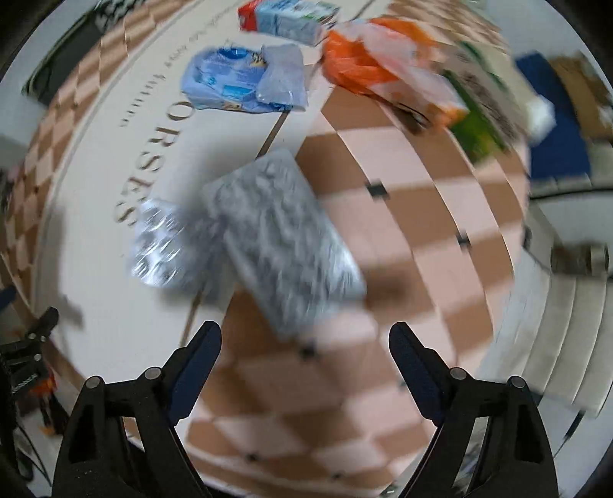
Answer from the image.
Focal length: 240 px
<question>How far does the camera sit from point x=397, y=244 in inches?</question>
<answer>5.4 inches</answer>
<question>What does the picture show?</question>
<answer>A robot gripper is above a round table with a brown and cream checkered pattern, on which lie two silver blister packs and several colourful packets.</answer>
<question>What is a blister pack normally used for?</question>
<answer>Holding pills or tablets</answer>
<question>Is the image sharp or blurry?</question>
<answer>Somewhat blurry</answer>
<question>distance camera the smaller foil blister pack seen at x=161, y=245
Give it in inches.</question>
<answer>4.9 inches</answer>
